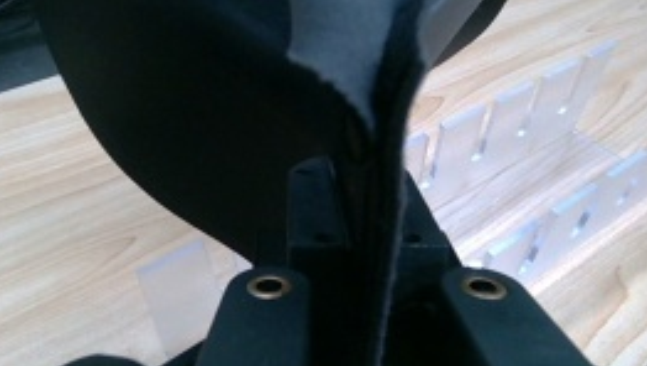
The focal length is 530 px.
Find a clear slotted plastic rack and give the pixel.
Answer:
(556, 161)

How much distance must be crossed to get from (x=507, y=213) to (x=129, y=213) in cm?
21.5

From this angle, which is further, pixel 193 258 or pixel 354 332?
pixel 193 258

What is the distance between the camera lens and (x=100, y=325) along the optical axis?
0.246 meters

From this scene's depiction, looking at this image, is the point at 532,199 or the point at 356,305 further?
the point at 532,199

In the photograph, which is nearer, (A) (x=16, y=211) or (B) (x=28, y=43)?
(A) (x=16, y=211)

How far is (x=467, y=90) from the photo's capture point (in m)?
0.396

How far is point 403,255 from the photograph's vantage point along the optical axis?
7.9cm

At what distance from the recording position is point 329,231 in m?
0.083

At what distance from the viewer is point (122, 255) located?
27.4 centimetres

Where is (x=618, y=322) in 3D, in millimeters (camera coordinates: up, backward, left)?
(-68, -266, -143)

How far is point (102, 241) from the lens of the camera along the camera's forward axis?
280mm

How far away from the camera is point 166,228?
0.289 m

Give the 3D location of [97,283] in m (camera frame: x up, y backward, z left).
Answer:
(-0.050, -0.262, 0.114)

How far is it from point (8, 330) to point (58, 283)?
3.0cm

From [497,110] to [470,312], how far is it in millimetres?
232

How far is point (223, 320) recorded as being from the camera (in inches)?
2.59

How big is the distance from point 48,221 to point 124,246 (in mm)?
49
